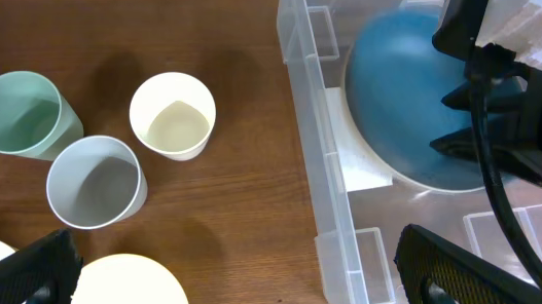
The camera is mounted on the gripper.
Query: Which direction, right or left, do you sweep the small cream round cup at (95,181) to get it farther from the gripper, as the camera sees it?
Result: left
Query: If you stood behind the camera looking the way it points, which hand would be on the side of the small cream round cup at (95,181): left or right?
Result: left
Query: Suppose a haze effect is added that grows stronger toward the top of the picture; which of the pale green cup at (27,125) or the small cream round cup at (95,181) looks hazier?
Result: the pale green cup
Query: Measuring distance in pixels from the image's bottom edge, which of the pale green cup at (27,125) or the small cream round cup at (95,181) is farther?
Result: the pale green cup
